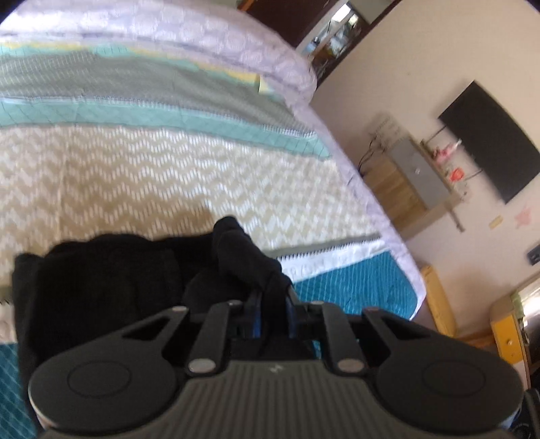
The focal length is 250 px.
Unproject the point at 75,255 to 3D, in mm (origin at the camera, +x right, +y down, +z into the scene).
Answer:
(-182, 21, 174)

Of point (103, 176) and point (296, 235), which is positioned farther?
point (296, 235)

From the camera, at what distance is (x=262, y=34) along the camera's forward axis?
0.925 meters

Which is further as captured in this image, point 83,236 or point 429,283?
point 429,283

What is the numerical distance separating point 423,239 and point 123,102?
1697 mm

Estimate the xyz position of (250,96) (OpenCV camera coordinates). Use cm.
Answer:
(-7.5, -40.3, 66.9)

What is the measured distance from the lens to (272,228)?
0.400m

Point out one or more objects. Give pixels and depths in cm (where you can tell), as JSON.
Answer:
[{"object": "dark television", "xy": [489, 141]}, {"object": "striped bedspread", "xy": [152, 175], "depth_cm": 31.6}]

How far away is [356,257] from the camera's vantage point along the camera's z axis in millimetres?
491

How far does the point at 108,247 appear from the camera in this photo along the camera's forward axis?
0.201 m

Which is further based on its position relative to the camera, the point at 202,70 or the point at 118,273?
the point at 202,70

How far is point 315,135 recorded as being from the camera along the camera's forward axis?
71.2cm

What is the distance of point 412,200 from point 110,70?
4.469 feet

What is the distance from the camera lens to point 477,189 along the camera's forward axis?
1.165 meters

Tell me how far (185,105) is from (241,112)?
0.524 ft

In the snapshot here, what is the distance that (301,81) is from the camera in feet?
3.318

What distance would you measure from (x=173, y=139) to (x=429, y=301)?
1.422 meters

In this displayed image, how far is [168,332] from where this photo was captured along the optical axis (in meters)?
0.074
